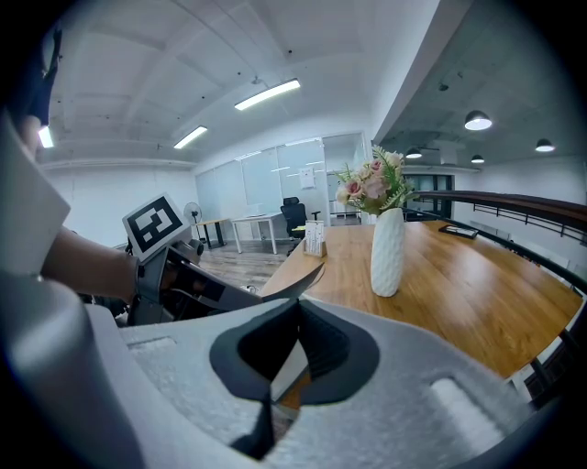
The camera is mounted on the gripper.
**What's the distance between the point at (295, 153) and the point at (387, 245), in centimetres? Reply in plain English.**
A string stretched from the point at (295, 153) to the point at (387, 245) would measure 338.7 centimetres.

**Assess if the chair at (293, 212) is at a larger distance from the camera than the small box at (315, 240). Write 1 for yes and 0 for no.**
1

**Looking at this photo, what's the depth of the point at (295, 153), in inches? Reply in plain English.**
From where the picture was taken, the point at (295, 153) is about 120.1 inches away.

